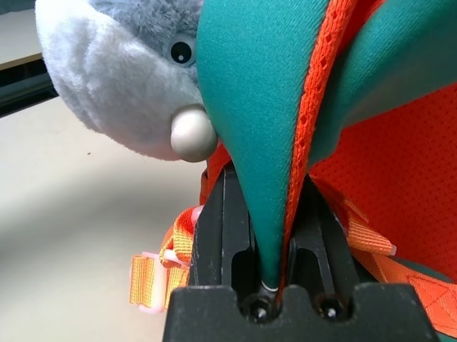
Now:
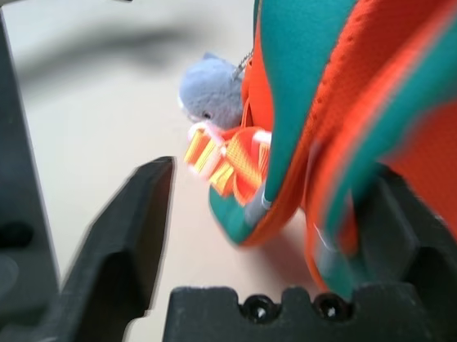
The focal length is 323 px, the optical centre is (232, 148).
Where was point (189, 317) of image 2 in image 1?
on the gripper
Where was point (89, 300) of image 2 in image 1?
on the gripper
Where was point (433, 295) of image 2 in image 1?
on the gripper
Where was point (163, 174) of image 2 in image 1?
on the gripper
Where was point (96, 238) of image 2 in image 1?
on the gripper
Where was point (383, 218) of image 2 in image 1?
on the gripper
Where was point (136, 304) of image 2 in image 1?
on the gripper
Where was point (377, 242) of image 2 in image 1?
on the gripper
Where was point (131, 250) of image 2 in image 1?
on the gripper
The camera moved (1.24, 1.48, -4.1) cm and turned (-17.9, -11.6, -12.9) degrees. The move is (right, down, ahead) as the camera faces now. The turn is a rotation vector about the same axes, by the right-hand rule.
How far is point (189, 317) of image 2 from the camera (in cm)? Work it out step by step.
In image 1: it moves with the camera, so can't triangulate
Estimated depth ≈ 6.1 cm
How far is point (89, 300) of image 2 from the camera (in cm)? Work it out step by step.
In image 1: it moves with the camera, so can't triangulate
Estimated depth ≈ 6.6 cm
